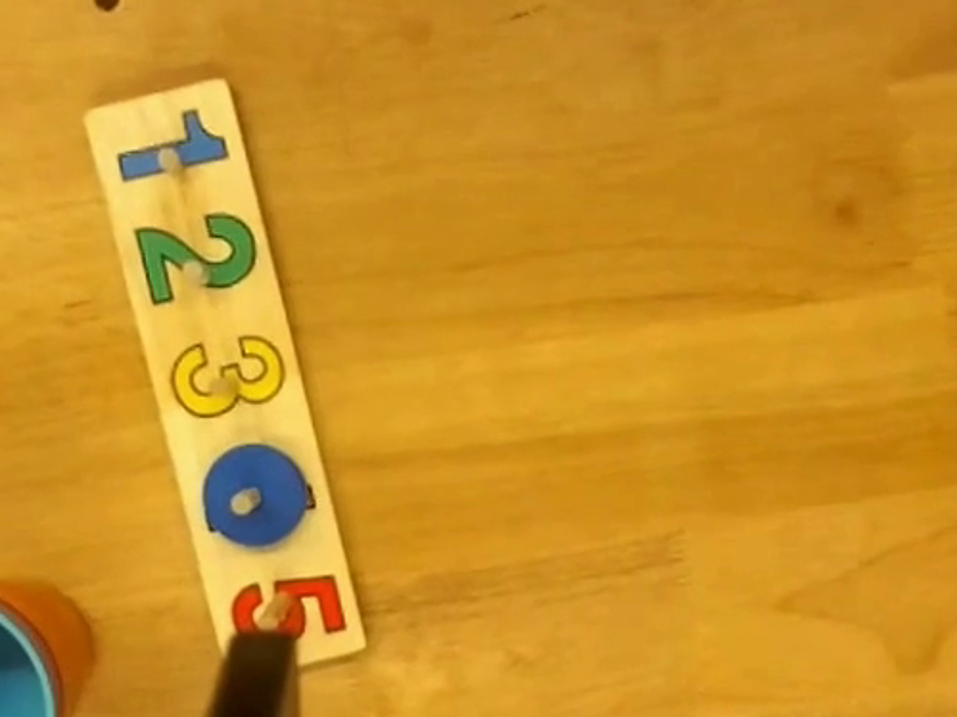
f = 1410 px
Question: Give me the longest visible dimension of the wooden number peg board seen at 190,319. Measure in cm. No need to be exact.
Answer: 21 cm.

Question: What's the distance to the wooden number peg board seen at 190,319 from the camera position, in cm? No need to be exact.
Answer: 53 cm.

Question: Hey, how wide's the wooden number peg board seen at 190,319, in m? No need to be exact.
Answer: 0.06 m.

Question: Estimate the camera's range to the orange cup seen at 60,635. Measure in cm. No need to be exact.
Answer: 48 cm.

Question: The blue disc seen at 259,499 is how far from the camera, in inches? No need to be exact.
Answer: 21 in.

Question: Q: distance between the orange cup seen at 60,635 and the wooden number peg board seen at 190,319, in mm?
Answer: 129 mm.

